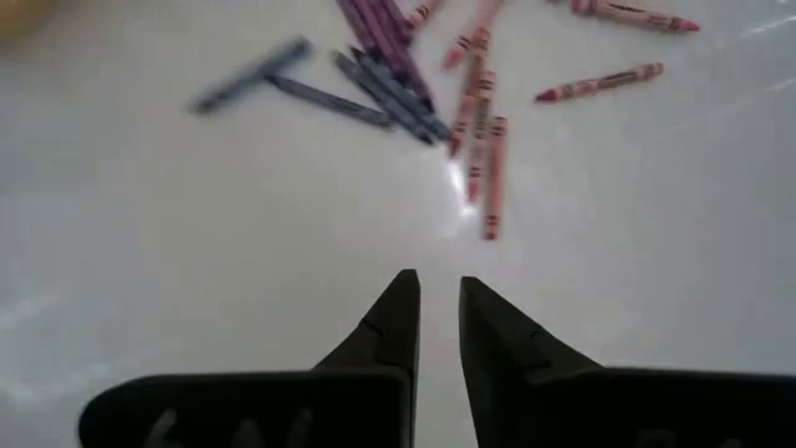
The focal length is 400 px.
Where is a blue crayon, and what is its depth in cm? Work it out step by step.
Pixel: (294, 50)
Opposite edges: (195, 111), (307, 42)
Span in the image = sqrt((307 - 195)^2 + (111 - 42)^2) = 132 px
Real span ≈ 9.4 cm
Depth = focal length * real span / span in the image = 400 * 9.4 / 132 = 28.5 cm
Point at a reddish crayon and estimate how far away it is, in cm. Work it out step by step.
Pixel: (642, 74)
Opposite edges: (536, 99), (663, 68)
Span in the image = sqrt((663 - 536)^2 + (99 - 68)^2) = 131 px
Real span ≈ 9.4 cm
Depth = focal length * real span / span in the image = 400 * 9.4 / 131 = 28.7 cm
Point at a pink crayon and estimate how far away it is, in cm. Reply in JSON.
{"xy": [653, 19], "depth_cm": 28.6}
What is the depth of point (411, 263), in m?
0.259
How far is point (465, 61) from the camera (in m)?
0.283
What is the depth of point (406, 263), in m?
0.259
